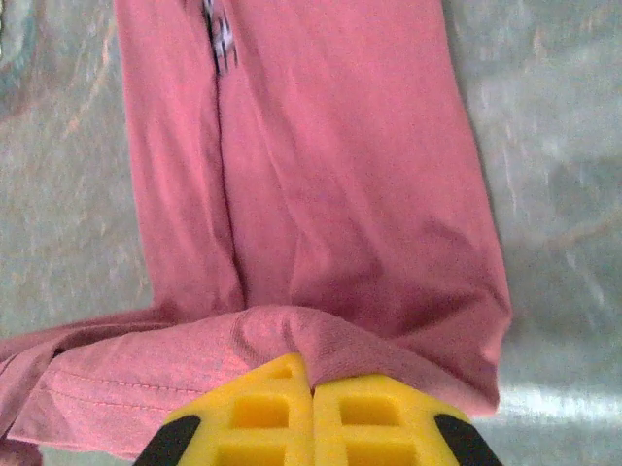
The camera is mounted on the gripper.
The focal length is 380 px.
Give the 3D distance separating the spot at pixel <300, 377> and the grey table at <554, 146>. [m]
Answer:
0.122 meters
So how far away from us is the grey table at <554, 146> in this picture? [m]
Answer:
0.135 meters
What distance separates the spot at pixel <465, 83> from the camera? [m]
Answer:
0.150 meters
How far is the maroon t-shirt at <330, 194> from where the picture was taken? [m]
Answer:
0.176 meters
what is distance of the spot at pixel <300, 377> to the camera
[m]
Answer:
0.078 meters
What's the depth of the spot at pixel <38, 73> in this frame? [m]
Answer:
0.366 meters
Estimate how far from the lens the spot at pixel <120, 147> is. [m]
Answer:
0.296 meters
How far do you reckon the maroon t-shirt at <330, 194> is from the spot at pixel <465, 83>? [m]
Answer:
0.072 meters
